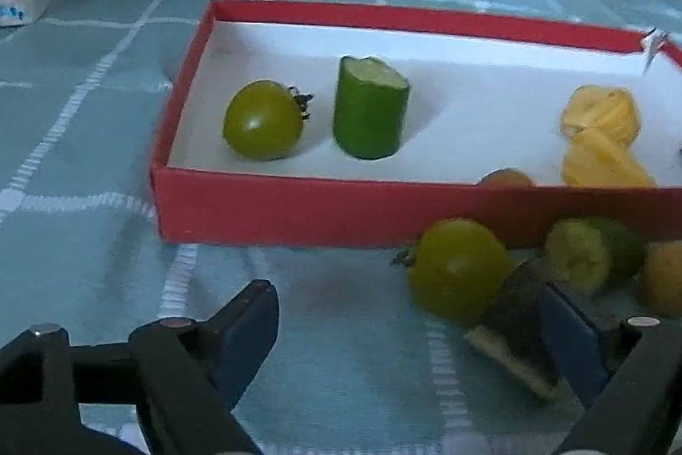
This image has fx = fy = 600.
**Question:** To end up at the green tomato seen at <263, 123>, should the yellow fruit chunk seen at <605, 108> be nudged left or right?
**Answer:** left

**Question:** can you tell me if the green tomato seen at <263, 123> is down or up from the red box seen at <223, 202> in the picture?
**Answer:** up

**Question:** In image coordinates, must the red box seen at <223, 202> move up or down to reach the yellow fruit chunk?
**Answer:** up

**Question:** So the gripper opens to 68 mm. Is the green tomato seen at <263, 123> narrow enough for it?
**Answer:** yep

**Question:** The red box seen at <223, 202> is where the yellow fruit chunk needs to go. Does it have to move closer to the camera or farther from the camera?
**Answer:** closer

